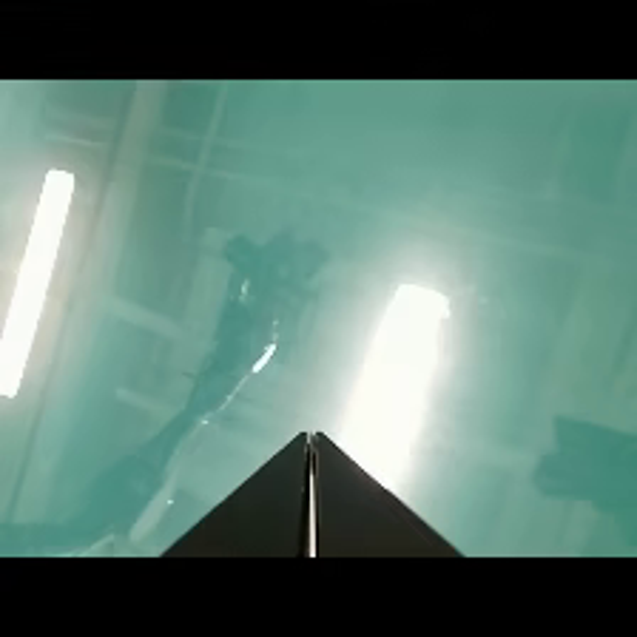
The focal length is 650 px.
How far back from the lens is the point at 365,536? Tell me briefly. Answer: Relative to the camera, the point at 365,536 sits at a depth of 10.9 centimetres.
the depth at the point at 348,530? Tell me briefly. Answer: The range from the camera to the point at 348,530 is 11.1 centimetres.
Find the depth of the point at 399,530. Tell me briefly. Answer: The point at 399,530 has a depth from the camera of 11.1 centimetres.
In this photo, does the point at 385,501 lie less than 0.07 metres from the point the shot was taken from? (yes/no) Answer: no
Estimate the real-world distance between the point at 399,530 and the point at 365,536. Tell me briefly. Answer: From the point at 399,530 to the point at 365,536 it is 0.6 centimetres.
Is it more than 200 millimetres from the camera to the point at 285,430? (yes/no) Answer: yes
